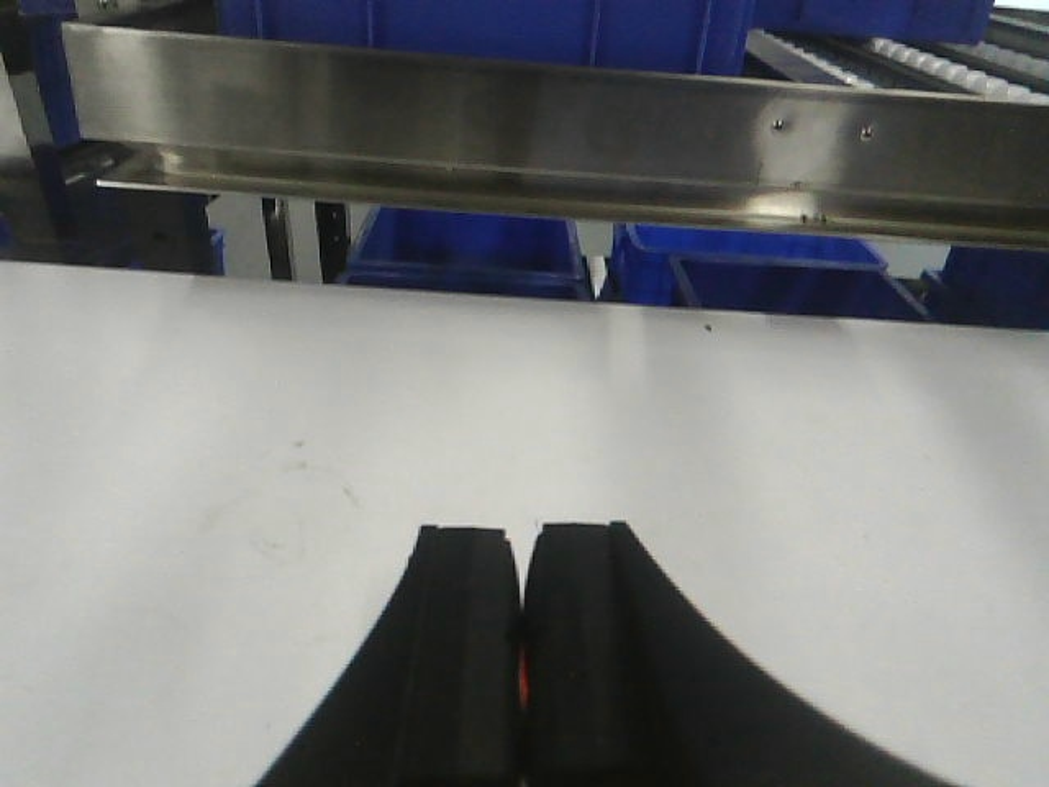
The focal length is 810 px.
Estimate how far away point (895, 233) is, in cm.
56.1
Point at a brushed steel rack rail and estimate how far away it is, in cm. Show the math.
Position in the image: (540, 123)
Endpoints: (550, 215), (562, 68)
Size in the image = √((562 - 550)² + (215 - 68)²) = 147 px
True size ≈ 9.5 cm
Distance = focal length × true size / size in the image = 810 × 9.5 / 147 = 52.3 cm
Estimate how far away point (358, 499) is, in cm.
43.5
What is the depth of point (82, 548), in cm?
39.9
